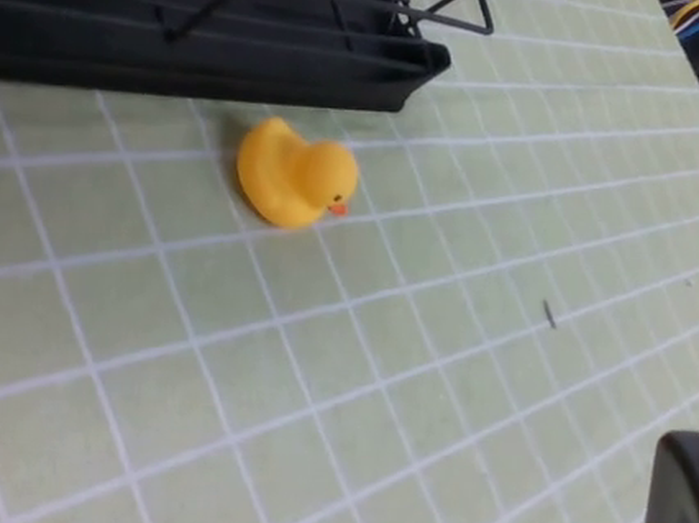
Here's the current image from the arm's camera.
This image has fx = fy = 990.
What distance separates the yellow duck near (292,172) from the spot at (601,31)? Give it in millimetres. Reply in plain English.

The distance is about 521 mm.

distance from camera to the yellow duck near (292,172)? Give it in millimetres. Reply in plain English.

The depth is 434 mm.

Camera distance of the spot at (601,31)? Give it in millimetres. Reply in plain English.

Depth: 865 mm.

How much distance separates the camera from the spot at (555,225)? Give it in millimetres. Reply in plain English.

Roughly 646 mm.

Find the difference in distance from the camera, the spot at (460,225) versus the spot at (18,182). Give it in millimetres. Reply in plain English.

202 mm more distance.

